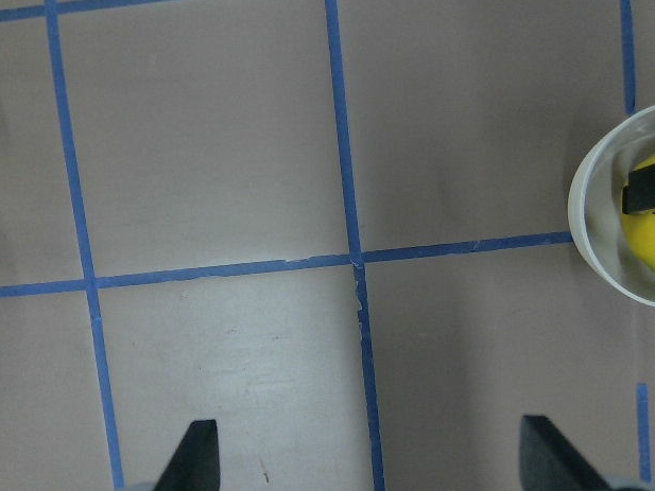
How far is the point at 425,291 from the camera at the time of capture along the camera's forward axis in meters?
0.434

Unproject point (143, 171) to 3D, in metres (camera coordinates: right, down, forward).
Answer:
(-0.161, -0.065, 0.433)

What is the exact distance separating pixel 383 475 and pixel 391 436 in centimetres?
3.8

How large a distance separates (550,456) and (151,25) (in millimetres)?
437

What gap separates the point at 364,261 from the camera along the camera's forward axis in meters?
0.433

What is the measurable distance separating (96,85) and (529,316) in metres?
0.429

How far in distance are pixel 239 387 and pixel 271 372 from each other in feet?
0.106

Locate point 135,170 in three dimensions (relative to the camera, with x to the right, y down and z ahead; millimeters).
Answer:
(-168, -66, 433)

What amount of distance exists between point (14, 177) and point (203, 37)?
8.20 inches

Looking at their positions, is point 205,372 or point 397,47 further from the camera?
point 205,372

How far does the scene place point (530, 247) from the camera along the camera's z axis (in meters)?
0.428

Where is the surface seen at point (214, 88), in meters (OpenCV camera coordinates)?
(-0.097, -0.135, 0.426)

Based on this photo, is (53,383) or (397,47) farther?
(53,383)

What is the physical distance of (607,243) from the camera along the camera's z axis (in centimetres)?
42.6

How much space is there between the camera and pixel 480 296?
433mm

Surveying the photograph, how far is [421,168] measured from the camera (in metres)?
0.426

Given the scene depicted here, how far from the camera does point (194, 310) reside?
44.2 centimetres

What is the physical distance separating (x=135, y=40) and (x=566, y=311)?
1.450ft

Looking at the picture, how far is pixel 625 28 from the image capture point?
1.351 ft

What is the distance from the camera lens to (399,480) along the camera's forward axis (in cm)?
44.8
